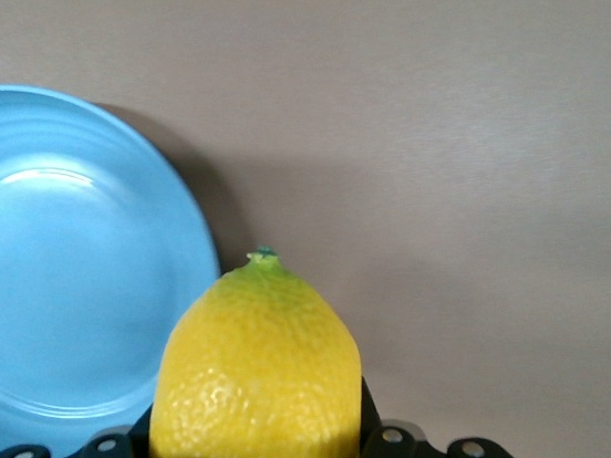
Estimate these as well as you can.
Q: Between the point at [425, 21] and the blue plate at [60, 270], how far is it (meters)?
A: 0.224 m
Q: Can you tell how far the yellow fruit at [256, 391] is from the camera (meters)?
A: Close to 0.095 m.
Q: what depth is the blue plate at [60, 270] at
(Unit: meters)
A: That's 0.224 m.
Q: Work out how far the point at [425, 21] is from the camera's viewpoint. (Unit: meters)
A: Approximately 0.205 m.
